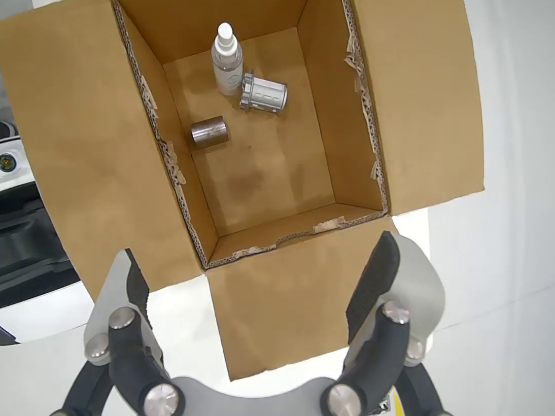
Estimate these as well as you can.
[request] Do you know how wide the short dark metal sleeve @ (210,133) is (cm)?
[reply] 3.9 centimeters
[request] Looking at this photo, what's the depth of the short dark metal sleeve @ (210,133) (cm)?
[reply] 36.3 centimeters
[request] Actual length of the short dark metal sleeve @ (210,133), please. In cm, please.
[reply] 5.5 centimeters
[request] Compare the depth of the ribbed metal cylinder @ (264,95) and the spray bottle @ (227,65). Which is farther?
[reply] The ribbed metal cylinder
